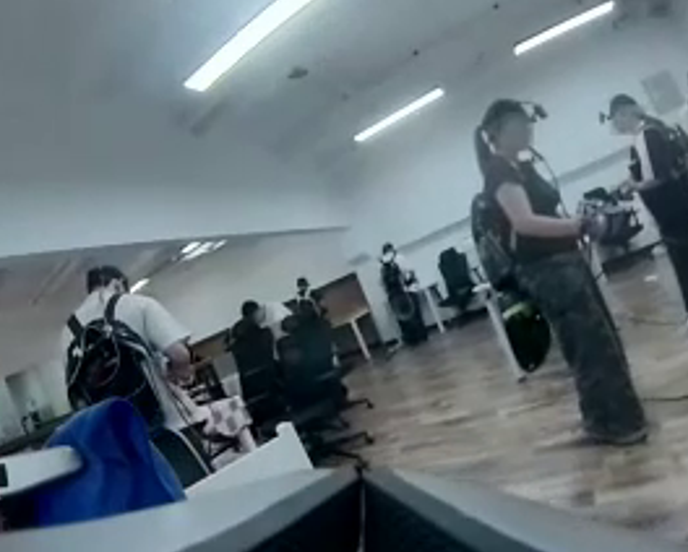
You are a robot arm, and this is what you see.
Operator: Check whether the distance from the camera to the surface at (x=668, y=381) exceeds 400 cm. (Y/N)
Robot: N
